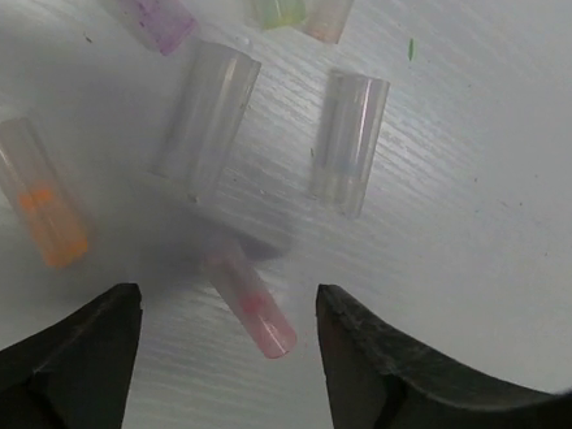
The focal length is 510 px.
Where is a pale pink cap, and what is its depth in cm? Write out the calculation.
Position in the image: (226, 267)
Opposite edges: (232, 312), (267, 290)
Apparent size = sqrt((267 - 232)**2 + (312 - 290)**2) = 41 px
True size ~ 1.3 cm
Distance from the camera = focal length * true size / apparent size = 510 * 1.3 / 41 = 16.2 cm
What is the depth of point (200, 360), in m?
0.17
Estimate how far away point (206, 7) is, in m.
0.13
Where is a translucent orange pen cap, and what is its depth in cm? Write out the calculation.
Position in the image: (13, 152)
Opposite edges: (12, 205), (57, 179)
Apparent size = sqrt((57 - 12)**2 + (205 - 179)**2) = 52 px
True size ~ 1.4 cm
Distance from the camera = focal length * true size / apparent size = 510 * 1.4 / 52 = 13.7 cm
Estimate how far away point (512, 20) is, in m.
0.15
